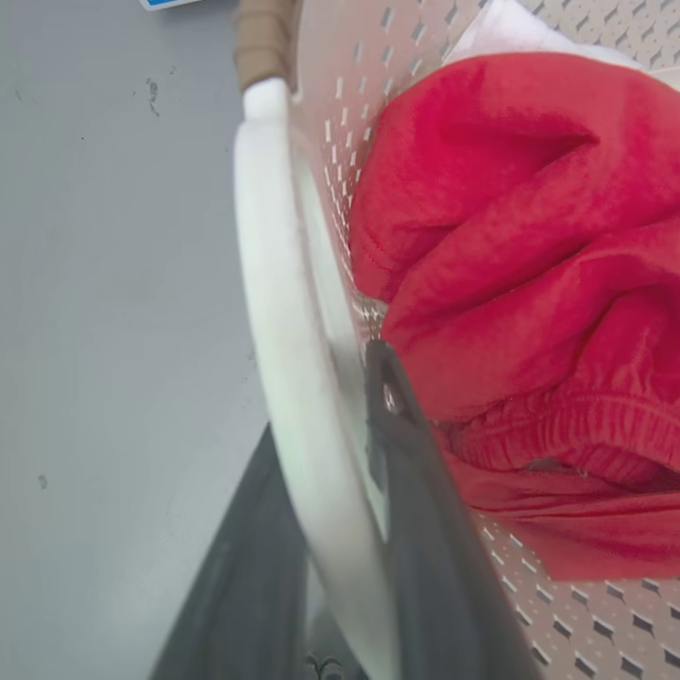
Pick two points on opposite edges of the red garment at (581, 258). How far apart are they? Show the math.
Real size ≈ 19.4 cm
Opposite edges: (576, 57), (591, 578)
Size in pixels = √((591 - 576)² + (578 - 57)²) = 521 px
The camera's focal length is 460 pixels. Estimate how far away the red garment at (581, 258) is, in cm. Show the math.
Depth = focal length · real size / size in pixels = 460 · 19.4 / 521 = 17.1 cm
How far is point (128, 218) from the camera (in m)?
0.468
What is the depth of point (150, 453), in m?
0.445
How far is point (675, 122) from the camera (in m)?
0.156
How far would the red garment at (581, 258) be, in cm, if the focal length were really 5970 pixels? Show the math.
Depth = focal length · real size / size in pixels = 5970 · 19.4 / 521 = 222.3 cm
